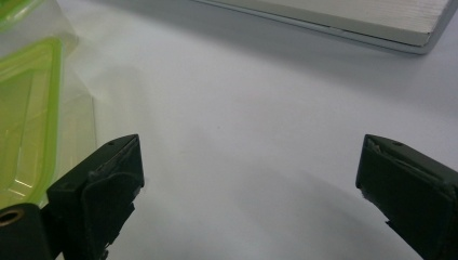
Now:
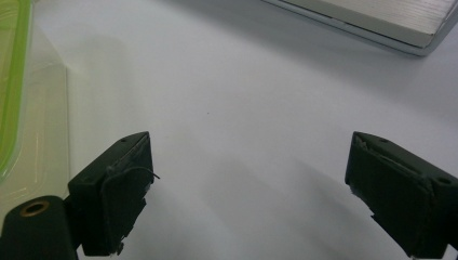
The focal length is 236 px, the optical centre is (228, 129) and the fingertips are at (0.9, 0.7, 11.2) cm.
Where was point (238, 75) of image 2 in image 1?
[244, 88]
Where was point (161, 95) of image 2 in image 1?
[175, 111]
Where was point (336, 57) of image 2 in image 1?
[336, 64]
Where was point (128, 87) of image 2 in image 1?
[145, 107]
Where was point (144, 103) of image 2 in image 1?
[160, 119]
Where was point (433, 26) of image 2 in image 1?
[430, 25]
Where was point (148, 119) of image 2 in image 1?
[164, 133]
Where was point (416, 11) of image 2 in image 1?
[411, 12]
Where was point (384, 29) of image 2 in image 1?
[381, 33]
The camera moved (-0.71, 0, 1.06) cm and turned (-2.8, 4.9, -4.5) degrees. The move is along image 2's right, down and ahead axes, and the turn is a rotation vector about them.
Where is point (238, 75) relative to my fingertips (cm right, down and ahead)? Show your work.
In image 1: (244, 88)
Lens distortion: small
Without the rotation = (244, 88) rotated by (2.8, -4.9, 4.5) degrees = (228, 77)
Shift in x = 228 - 238 = -10 px
Pixels from centre = 228 - 228 = 0 px
Depth = (focal length * move right - pixels from centre * move ahead) / shift = (236 * (-0.71) - 0 * 1.06) / (-10) = (-167.56 - 0) / (-10) = -167.56 / (-10) = 16.8 cm
Right of the camera = (x - centre x) * depth / focal length = (238 - 228) * 16.8 / 236 = 0.7 cm
Down from the camera = (y - centre y) * depth / focal length = (75 - 129) * 16.8 / 236 = -3.8 cm
From the fingertips = (right, down, depth) - fingertips = (0.7, -3.8, 16.8) - (0.9, 0.7, 11.2) = (-0.2, -4.5, 5.6) cm
Between the fingers? no
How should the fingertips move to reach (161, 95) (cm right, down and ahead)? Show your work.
In image 1: (175, 111)
Lens distortion: small
Without the rotation = (175, 111) rotated by (2.8, -4.9, 4.5) degrees = (155, 94)
Shift in x = 155 - 161 = -6 px, too small to triangulate
Estimated depth ~ 15.9 cm
Right of the camera = (x - centre x) * depth / focal length = (161 - 228) * 15.9 / 236 = -4.5 cm
Down from the camera = (y - centre y) * depth / focal length = (95 - 129) * 15.9 / 236 = -2.3 cm
From the fingertips = (right, down, depth) - fingertips = (-4.5, -2.3, 15.9) - (0.9, 0.7, 11.2) = (-5.4, -3.0, 4.7) cm
Between the fingers? no
